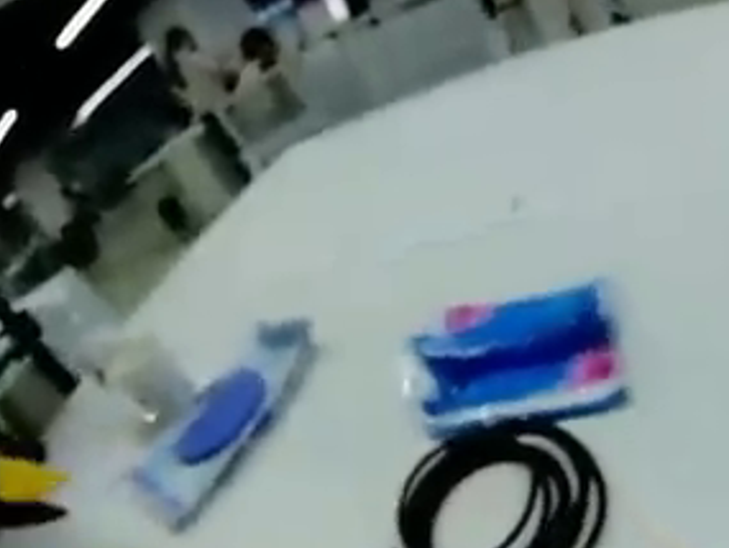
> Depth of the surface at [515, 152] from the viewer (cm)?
It's 60.3 cm away.
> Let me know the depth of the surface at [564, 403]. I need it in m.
0.285 m or so.
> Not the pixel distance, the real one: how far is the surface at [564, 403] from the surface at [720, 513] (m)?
Close to 0.113 m.
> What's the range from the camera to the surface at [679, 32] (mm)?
681 mm from the camera.
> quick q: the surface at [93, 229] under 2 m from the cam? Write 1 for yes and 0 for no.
0
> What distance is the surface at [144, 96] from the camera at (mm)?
Roughly 4640 mm from the viewpoint.
